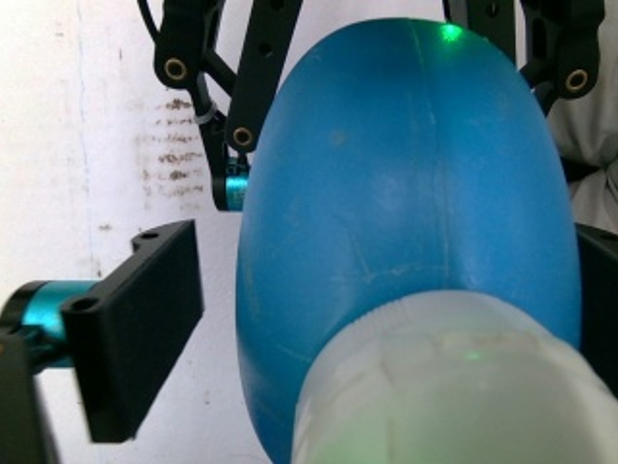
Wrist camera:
Operator: what is distance of the spot at (205, 194) to the camera
I need it in cm. A rough figure will do. Number only.
Robot: 28
Operator: From the camera, how far is the bottle seen at (402, 194), in cm? A rough figure will do. Number only.
Robot: 7
Operator: camera to the spot at (157, 140) distance pls
I need it in cm. A rough figure will do. Number only.
Robot: 28
Operator: depth from camera for the spot at (452, 265)
I need it in cm. A rough figure will do. Number only.
Robot: 7
Operator: What distance separates the spot at (190, 39) from the camera, in cm? A rough figure will do. Number only.
Robot: 14
Operator: In three-dimensional space, how far apart are the spot at (364, 41) and the bottle seen at (402, 194), in cm? A rough figure will do. Number only.
Robot: 3
Operator: The spot at (352, 261): less than 14cm from camera?
Robot: yep
Operator: Depth estimate for the spot at (364, 41), please. I need it in cm. A rough figure will do. Number only.
Robot: 8
